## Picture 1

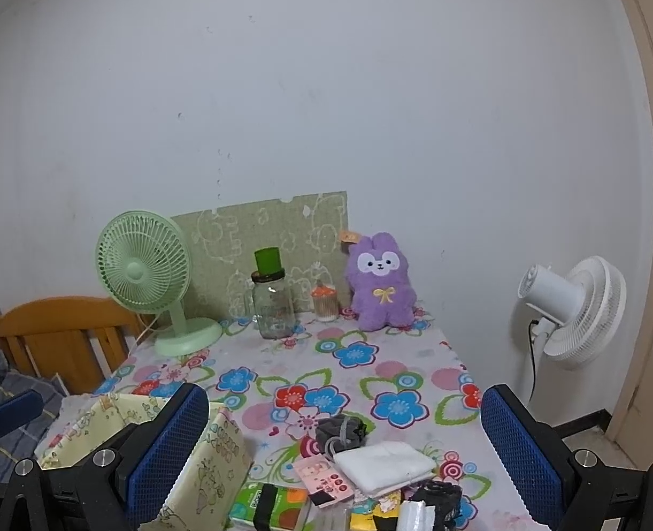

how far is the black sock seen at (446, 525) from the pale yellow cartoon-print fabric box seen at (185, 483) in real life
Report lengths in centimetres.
about 22.7 cm
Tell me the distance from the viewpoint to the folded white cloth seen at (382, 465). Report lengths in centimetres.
about 27.8 cm
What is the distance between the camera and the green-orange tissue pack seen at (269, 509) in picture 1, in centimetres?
about 25.4 cm
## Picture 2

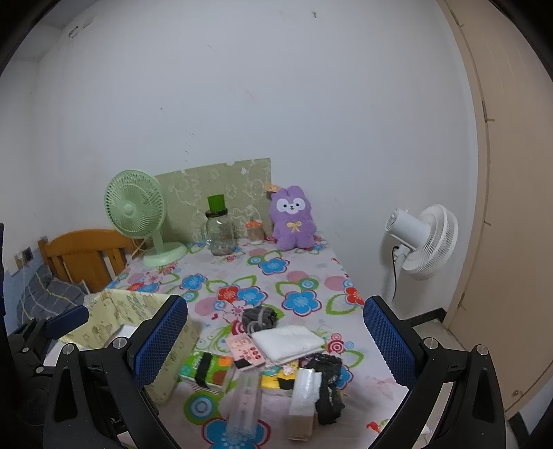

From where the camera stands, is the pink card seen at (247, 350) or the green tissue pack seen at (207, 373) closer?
the green tissue pack
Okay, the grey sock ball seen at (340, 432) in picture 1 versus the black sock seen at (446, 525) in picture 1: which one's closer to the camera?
the black sock
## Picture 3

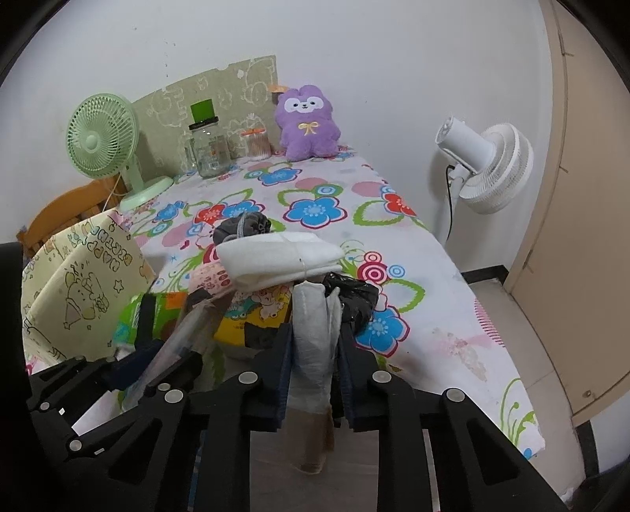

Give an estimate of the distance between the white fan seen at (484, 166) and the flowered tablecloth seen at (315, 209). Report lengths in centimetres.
about 50.9 cm
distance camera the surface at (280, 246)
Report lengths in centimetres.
about 18.2 cm
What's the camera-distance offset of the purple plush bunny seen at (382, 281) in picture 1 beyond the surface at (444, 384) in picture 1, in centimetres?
about 21.7 cm
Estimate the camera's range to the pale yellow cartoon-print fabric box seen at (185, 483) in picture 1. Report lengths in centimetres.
about 21.6 cm
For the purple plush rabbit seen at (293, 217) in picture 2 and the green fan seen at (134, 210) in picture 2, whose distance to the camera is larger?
the purple plush rabbit
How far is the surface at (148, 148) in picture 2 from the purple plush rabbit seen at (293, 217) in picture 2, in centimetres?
about 60.9 cm
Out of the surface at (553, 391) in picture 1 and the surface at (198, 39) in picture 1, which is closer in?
the surface at (198, 39) in picture 1
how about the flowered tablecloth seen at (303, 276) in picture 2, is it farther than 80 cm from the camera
no
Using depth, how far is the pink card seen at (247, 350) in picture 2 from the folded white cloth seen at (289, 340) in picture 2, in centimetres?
about 7.0 cm
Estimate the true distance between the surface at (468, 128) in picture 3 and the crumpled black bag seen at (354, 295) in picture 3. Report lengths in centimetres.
about 59.3 cm
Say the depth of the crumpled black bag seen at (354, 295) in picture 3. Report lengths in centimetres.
about 16.4 cm
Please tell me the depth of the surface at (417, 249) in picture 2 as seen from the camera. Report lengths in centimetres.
about 63.6 cm
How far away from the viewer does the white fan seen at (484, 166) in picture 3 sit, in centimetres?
about 47.2 cm
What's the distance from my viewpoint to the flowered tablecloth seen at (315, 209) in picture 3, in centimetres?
about 31.2 cm
